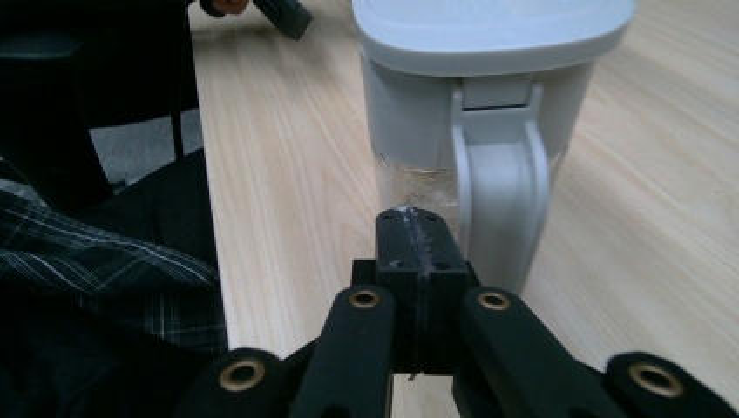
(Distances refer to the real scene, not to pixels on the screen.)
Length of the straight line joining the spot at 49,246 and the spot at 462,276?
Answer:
approx. 12.5 inches
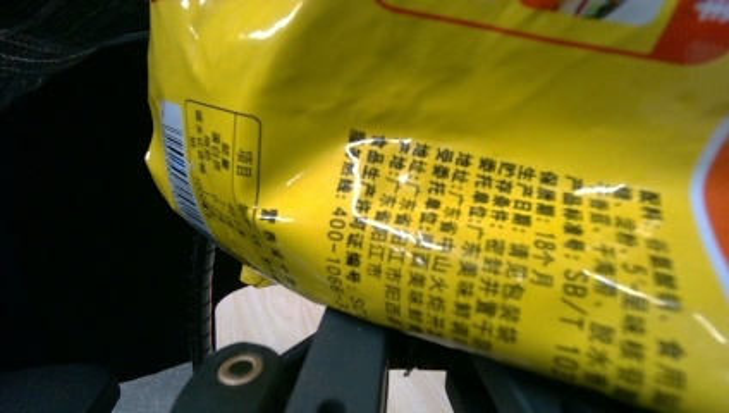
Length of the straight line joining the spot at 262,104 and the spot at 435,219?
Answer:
approx. 1.4 inches
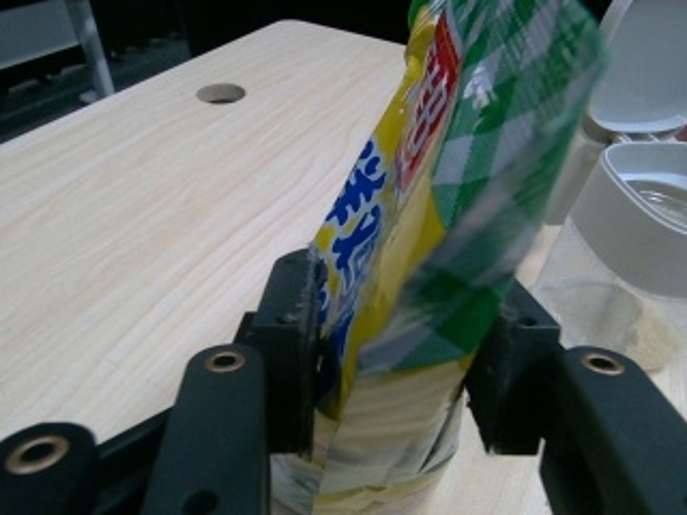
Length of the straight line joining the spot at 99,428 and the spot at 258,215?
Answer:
approx. 6.8 inches
